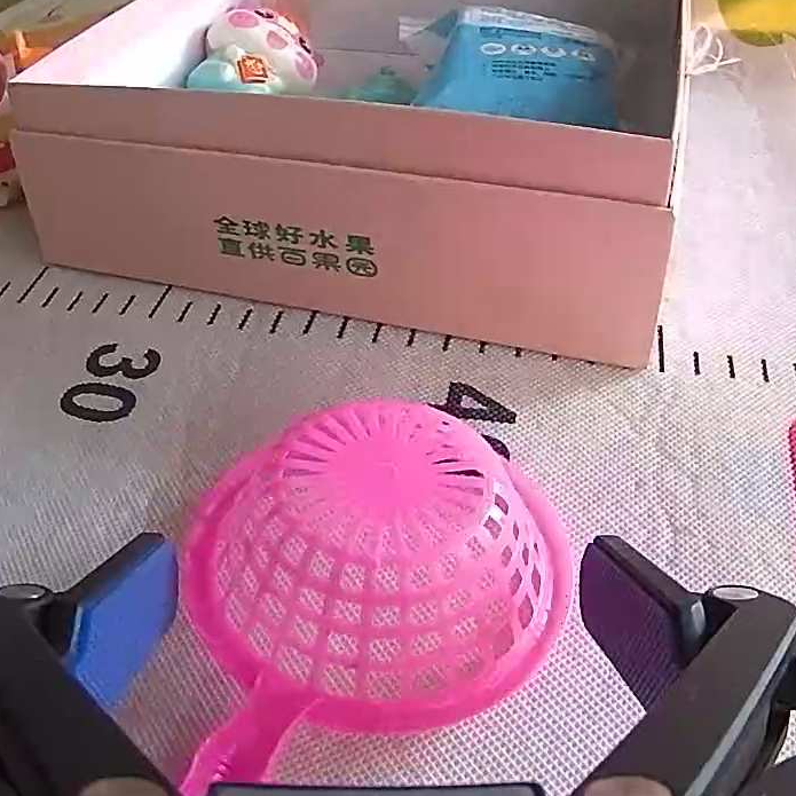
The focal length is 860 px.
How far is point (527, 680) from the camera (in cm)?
16.0
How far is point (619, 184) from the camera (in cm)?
19.7
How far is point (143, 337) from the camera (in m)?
0.250
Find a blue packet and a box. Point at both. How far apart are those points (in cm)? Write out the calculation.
Blue packet: at (513, 65), depth ~ 27.6 cm
Box: at (399, 214), depth ~ 21.9 cm
Gap in the image plane ~ 7.3 cm
Depth gap = 27.6 - 21.9 = 5.7 cm
Distance = sqrt(gap in the image plane**2 + depth gap**2) = sqrt(7.3**2 + 5.7**2) = 9.3 cm
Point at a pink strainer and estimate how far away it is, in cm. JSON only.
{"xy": [373, 572], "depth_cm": 15.5}
